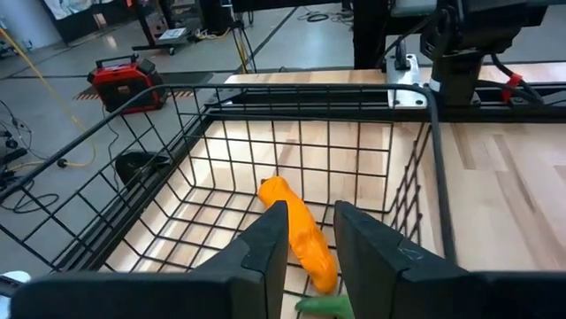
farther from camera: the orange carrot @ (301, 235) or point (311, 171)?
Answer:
Point (311, 171).
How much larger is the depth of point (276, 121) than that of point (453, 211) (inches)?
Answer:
6.8 inches.
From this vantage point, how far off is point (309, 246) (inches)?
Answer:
9.4 inches.
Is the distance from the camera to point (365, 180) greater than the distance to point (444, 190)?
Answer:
Yes.
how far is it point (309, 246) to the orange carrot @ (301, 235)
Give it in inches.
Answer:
0.5 inches.
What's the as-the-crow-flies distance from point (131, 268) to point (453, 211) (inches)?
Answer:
12.6 inches.
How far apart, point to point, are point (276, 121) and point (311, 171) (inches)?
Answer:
5.2 inches.
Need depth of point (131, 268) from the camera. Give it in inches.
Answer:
11.0 inches.
